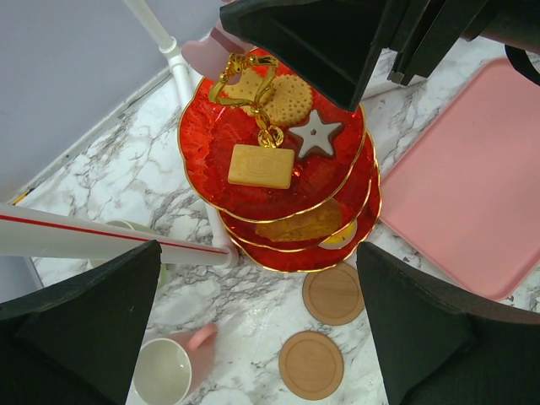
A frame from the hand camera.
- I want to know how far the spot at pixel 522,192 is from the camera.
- 44.9 cm
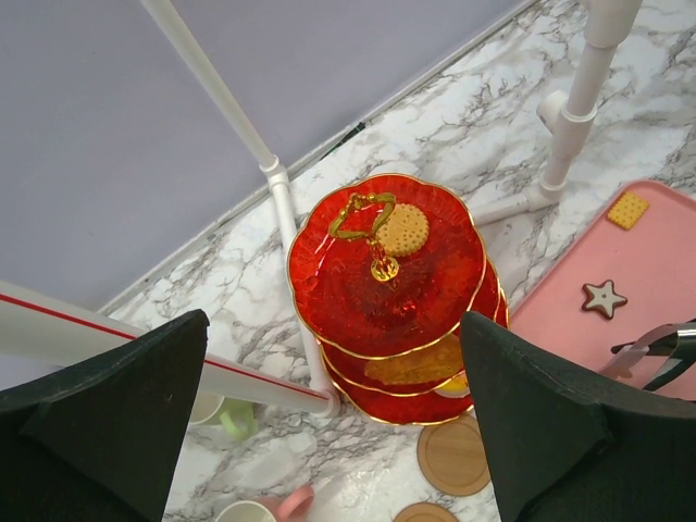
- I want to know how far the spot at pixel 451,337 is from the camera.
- 40.5 cm
